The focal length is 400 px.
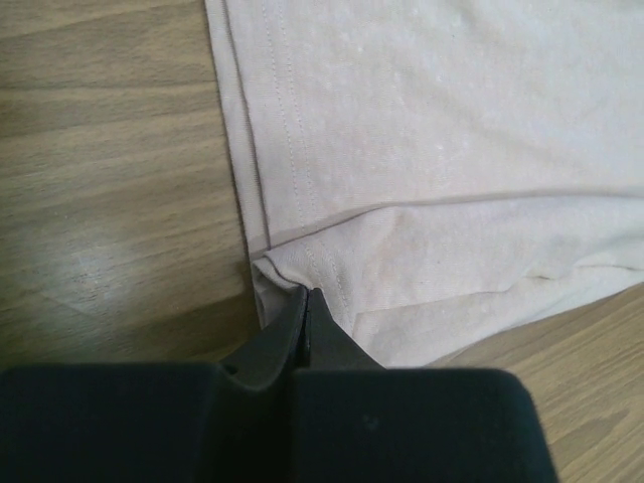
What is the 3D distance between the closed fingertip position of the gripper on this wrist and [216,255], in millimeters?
39

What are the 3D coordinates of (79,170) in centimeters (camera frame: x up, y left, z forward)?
(2.6, 8.5, 13.5)

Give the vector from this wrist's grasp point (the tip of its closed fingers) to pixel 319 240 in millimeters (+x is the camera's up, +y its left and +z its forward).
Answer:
(21, -4, 14)

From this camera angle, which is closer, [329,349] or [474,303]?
[329,349]

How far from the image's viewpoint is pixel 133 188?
0.142m

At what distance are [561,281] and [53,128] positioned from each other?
25.1 cm

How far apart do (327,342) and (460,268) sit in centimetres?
12.3

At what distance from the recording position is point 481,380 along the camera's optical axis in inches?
1.28

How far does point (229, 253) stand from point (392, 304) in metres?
0.077

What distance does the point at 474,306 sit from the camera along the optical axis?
0.199 metres

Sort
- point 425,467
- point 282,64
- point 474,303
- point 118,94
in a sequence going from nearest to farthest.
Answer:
point 425,467 < point 118,94 < point 282,64 < point 474,303

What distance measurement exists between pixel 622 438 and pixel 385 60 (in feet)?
0.891

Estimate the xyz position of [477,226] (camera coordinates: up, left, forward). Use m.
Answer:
(0.010, -0.076, 0.195)

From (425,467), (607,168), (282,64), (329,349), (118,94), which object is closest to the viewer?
(425,467)

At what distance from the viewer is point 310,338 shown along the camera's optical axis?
9.4 cm

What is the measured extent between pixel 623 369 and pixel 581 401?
0.042 meters

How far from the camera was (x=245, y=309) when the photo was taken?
0.518 ft

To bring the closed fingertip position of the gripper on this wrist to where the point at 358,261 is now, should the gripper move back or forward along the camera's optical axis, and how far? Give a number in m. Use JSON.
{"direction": "forward", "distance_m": 0.022}

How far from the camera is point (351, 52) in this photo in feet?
0.568

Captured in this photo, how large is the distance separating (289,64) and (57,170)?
9.6 cm

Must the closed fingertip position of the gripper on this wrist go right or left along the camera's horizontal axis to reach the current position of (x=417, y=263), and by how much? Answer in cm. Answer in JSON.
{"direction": "right", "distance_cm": 4.9}

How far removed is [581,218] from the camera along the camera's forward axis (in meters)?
0.220

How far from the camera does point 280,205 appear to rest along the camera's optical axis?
6.37 inches

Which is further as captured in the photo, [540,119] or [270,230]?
[540,119]

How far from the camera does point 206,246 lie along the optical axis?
0.152 m

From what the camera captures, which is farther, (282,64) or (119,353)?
(282,64)

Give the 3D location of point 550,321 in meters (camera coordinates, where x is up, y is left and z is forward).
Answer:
(-0.043, -0.129, 0.223)
